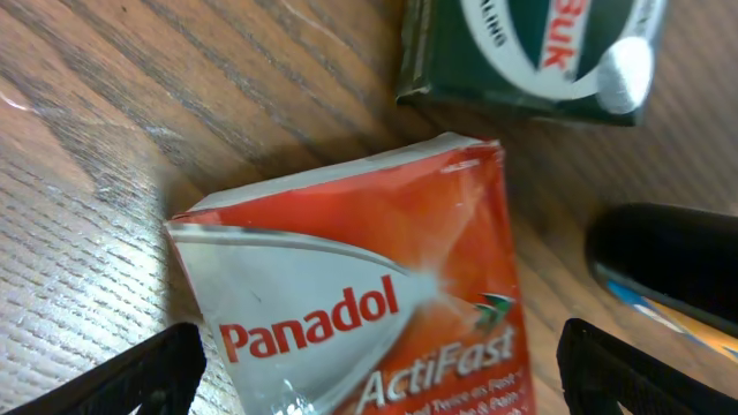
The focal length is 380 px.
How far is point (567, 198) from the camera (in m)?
0.125
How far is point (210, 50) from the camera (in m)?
0.095
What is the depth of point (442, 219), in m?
0.081
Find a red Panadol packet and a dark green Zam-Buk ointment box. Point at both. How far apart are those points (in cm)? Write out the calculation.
Red Panadol packet: at (347, 257), depth ≈ 7.8 cm
Dark green Zam-Buk ointment box: at (539, 58), depth ≈ 8.6 cm
Difference in the image plane ≈ 6.3 cm
Depth difference = 8.6 − 7.8 = 0.8 cm
Straight-line distance = √(difference in the image plane² + depth difference²) = √(6.3² + 0.8²) = 6.4 cm
